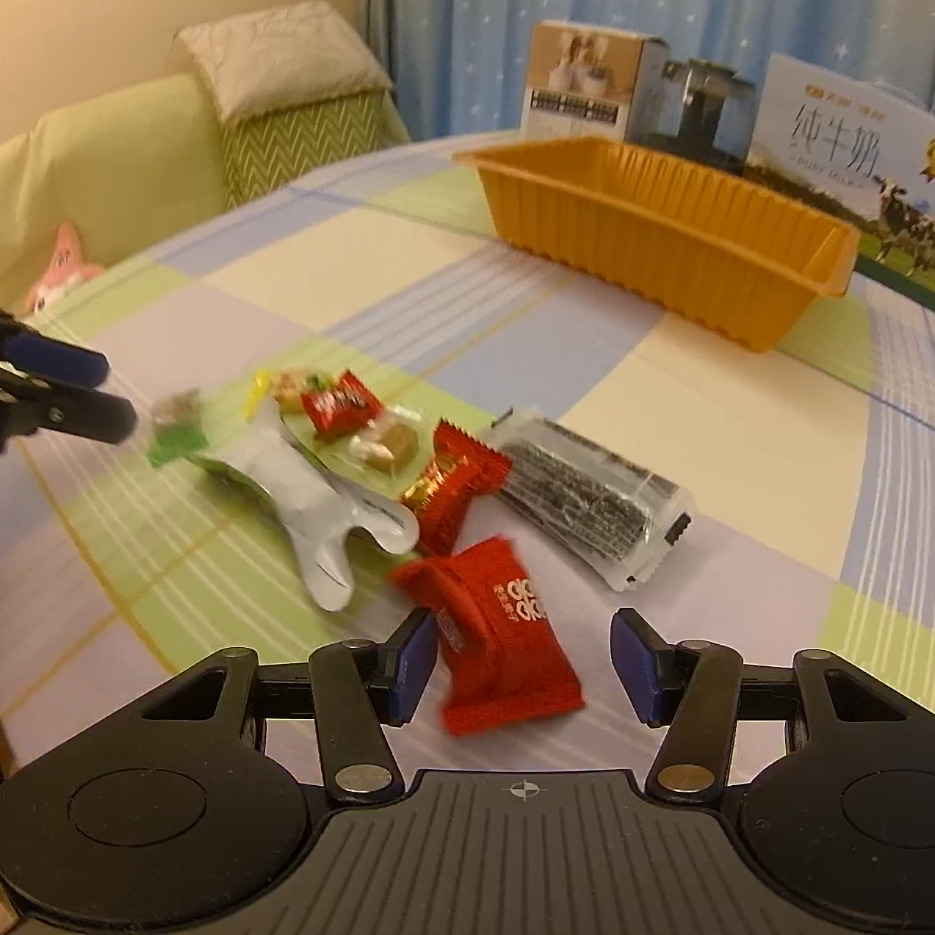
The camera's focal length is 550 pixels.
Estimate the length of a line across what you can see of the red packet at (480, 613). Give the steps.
Real size ≈ 5.3 cm
Endpoints: (460, 551), (517, 724)
Size in pixels = √((517 - 460)² + (724 - 551)²) = 182 px
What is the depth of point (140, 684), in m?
0.145
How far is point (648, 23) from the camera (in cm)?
67.4
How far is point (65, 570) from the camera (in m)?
0.168
